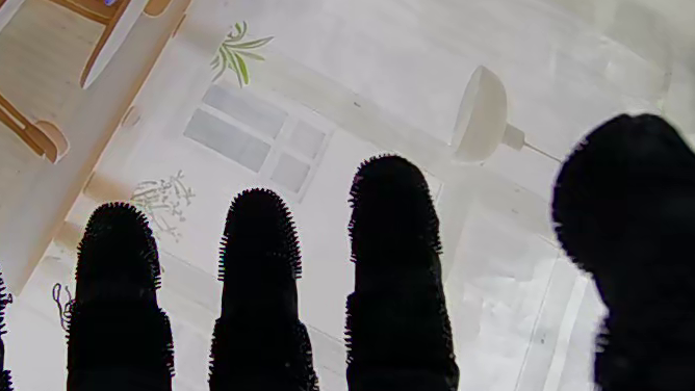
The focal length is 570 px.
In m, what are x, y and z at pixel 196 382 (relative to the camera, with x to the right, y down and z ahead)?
(-0.155, 0.189, 0.576)

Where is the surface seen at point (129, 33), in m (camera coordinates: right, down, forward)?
(-0.250, -0.186, 0.611)

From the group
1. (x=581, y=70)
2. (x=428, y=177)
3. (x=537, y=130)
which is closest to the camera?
(x=428, y=177)

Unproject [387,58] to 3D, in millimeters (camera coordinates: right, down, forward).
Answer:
(47, -170, 711)

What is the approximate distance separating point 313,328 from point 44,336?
27.5 cm

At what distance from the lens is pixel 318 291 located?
2.049ft

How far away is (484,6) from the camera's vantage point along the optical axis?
0.791 metres

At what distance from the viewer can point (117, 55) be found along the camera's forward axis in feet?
1.978

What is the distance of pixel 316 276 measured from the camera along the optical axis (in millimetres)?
627

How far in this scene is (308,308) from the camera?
617 millimetres

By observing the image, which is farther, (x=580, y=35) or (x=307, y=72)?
(x=580, y=35)

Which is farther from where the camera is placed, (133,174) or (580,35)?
(580,35)

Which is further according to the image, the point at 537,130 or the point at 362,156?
the point at 537,130

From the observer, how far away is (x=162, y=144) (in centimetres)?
59.9

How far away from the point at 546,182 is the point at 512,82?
0.134 metres

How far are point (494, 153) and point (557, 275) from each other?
159 mm

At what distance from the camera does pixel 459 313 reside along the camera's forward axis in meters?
0.676

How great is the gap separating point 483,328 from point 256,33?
16.65 inches

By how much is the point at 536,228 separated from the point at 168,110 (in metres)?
0.459

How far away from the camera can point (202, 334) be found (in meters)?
0.583

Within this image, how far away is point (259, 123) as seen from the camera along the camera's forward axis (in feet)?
2.078

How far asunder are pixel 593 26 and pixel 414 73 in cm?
30.5

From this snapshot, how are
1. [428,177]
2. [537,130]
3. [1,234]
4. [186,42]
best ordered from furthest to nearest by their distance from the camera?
[537,130]
[428,177]
[186,42]
[1,234]
